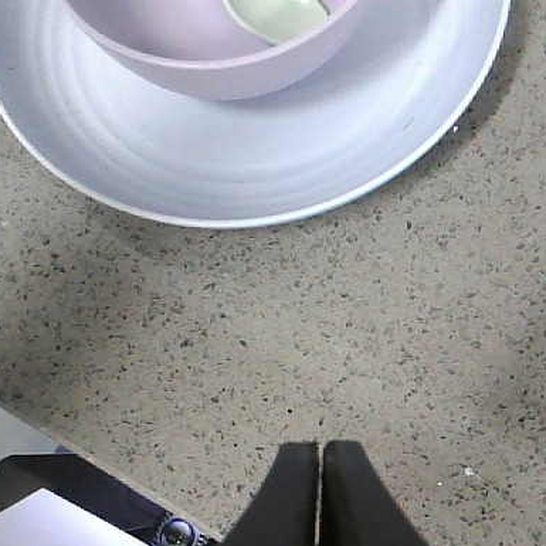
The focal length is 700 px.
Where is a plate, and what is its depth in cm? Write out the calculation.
Position in the image: (241, 159)
Endpoints: (0, 114), (460, 114)
Apparent span = 460 - 0 = 460 px
True span ≈ 17.7 cm
Depth = focal length × true span / apparent span = 700 × 17.7 / 460 = 26.9 cm
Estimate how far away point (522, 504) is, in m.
0.250
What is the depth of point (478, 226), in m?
0.281
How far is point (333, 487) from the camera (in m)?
0.098
